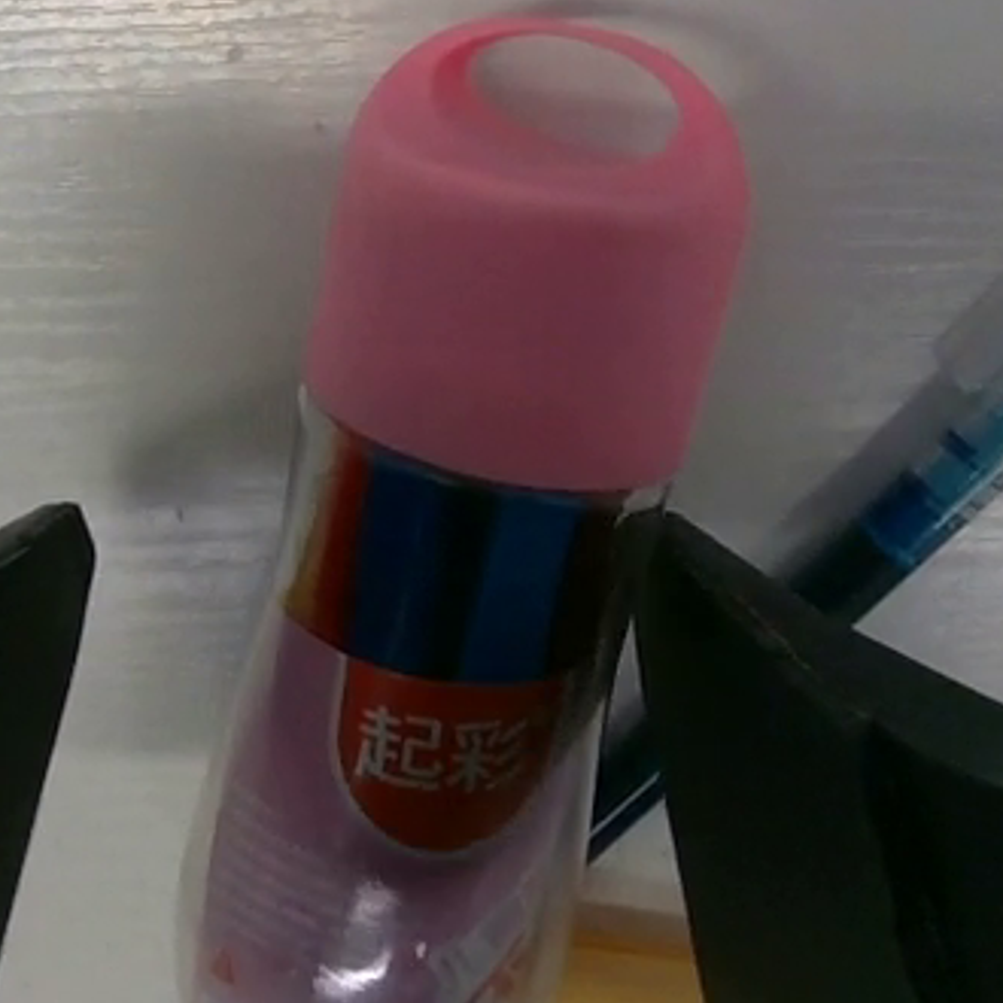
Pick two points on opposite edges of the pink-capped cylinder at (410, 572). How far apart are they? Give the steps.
Actual size: about 3.9 cm
Edges: (283, 543), (623, 621)
Size in the image = sqrt((623 - 283)^2 + (621 - 543)^2) = 349 px
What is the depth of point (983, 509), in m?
0.158
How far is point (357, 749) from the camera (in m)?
0.126
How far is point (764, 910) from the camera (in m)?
0.097
